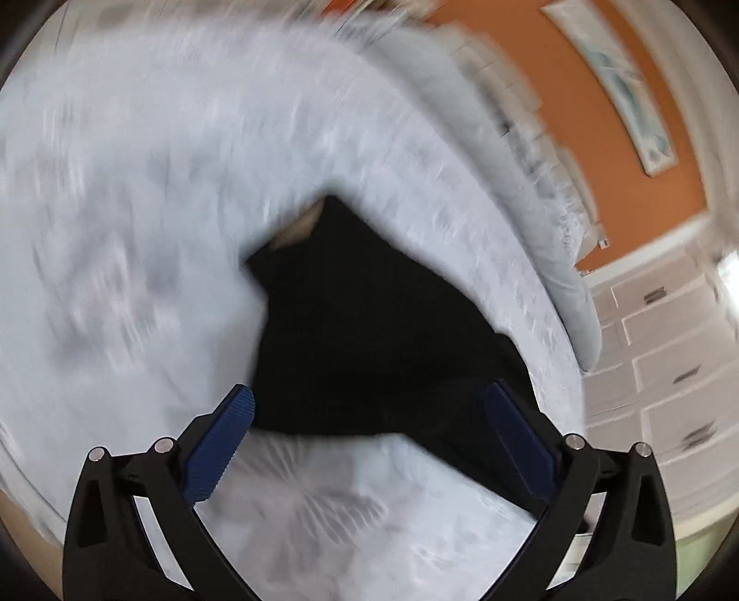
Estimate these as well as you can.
- Next, the distance between the spot at pixel 467,274 and the spot at pixel 171,239. (in inches) A rough figure will do.
- 16 in.
- Next, the distance between the spot at pixel 382,473 and the spot at pixel 217,243. (in inches) A rough figure will do.
- 9 in.
- Next, the distance between the spot at pixel 276,315 and the spot at pixel 404,233. (in inches) A rough figure will do.
- 8 in.
- How far from the camera would you say the spot at pixel 276,315 is? (in inches) A rough figure will do.
- 8 in.
- What's the camera depth reading for the spot at pixel 589,168? (in inches) A rough figure will do.
- 56 in.
- please estimate depth for the spot at pixel 404,233
(in inches) A rough figure will do.
- 14 in.
- Next: the spot at pixel 467,274 or the spot at pixel 217,243, which is closer to the camera?
- The spot at pixel 217,243.
- What's the camera depth reading for the spot at pixel 382,473? (in inches) A rough figure will do.
- 8 in.
